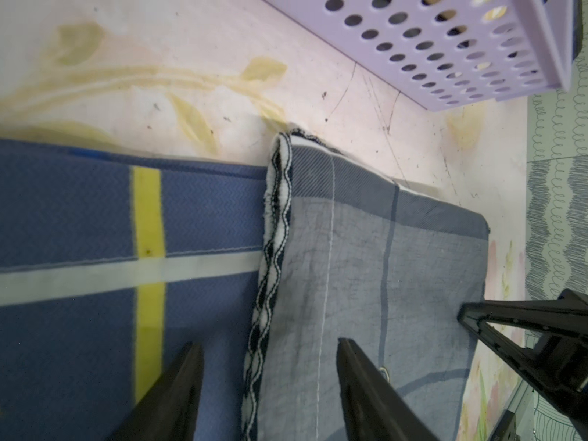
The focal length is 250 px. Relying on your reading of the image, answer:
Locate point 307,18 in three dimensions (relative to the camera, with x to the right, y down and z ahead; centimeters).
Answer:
(0.7, -9.6, 12.5)

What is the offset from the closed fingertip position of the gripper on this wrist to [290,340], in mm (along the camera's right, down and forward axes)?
(7, 3, 18)

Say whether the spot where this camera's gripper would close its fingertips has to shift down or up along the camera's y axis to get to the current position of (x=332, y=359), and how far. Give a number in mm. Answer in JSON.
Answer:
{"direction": "down", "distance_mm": 20}

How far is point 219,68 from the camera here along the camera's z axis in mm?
102

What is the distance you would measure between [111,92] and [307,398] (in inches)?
5.78

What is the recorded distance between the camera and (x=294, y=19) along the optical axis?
0.414 ft

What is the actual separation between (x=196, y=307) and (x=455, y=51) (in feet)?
0.60

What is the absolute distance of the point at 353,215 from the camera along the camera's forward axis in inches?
5.41

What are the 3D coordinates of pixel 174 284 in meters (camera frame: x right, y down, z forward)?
(-0.043, 0.022, 0.085)

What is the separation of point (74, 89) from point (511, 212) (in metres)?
0.55

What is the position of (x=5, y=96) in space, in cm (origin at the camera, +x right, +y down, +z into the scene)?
(-8.1, -3.3, 6.1)

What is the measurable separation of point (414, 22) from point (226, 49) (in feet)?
0.31

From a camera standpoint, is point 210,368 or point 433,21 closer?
point 210,368

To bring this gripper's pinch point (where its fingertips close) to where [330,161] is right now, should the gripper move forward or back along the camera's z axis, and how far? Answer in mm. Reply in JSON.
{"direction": "forward", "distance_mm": 24}

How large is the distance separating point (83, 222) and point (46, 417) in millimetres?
53

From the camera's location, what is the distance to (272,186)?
4.11 inches

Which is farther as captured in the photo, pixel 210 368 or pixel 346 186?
pixel 346 186

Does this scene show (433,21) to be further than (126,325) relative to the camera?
Yes

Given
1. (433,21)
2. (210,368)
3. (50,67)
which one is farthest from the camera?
(433,21)

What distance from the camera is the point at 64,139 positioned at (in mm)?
70

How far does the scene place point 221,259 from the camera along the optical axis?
97 mm

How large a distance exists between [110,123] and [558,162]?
73.1 centimetres

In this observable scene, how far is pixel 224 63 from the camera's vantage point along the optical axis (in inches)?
4.07

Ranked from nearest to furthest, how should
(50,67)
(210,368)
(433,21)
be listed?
(50,67) → (210,368) → (433,21)

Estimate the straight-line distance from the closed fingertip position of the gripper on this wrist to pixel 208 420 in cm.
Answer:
3.7

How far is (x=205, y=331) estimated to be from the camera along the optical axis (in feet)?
0.31

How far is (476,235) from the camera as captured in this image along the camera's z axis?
0.771 ft
